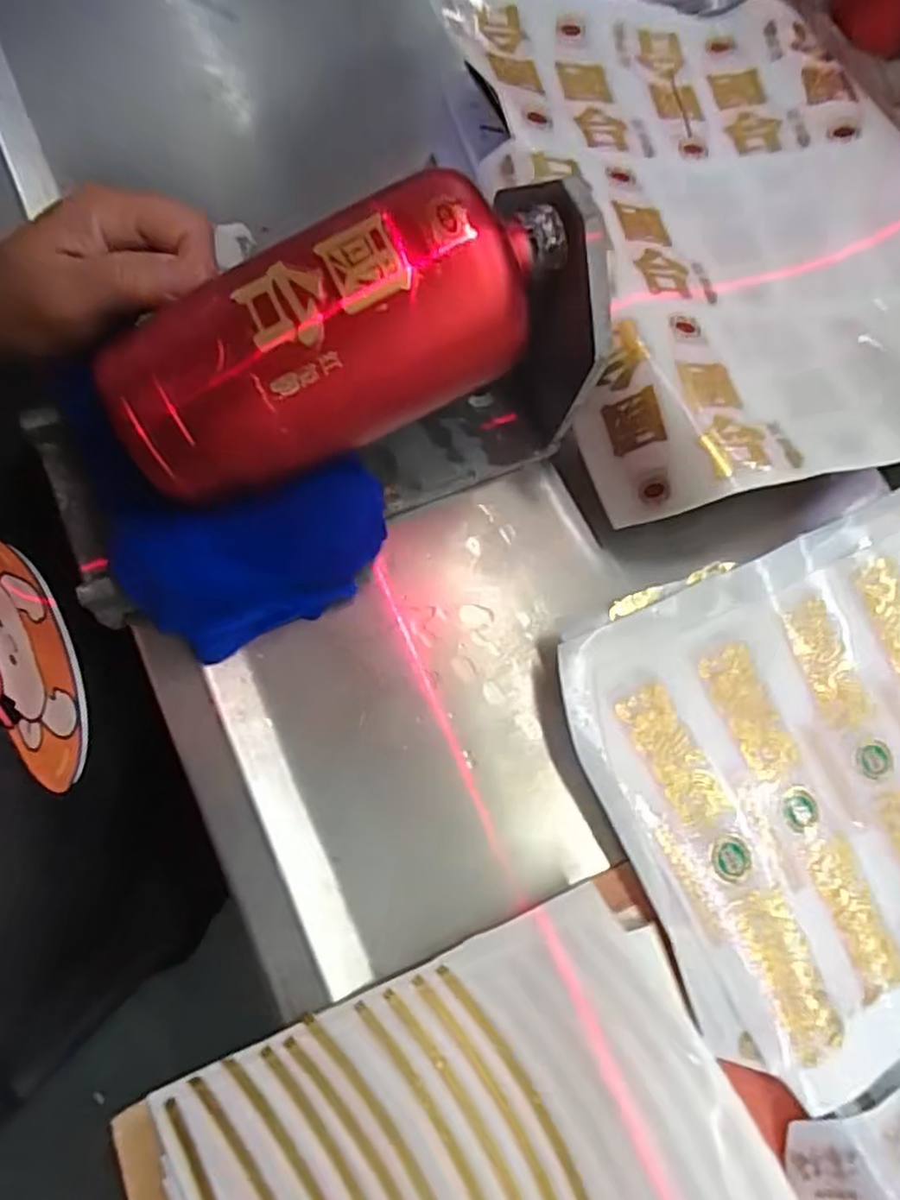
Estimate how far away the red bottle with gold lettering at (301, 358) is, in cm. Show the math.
Endpoints: (119, 441), (560, 222)
Real size ~ 19.0 cm
Size in the image = sqrt((560 - 119)**2 + (441 - 222)**2) = 492 px
Focal length ~ 690 px
Depth = focal length * real size / size in the image = 690 * 19.0 / 492 = 26.6 cm
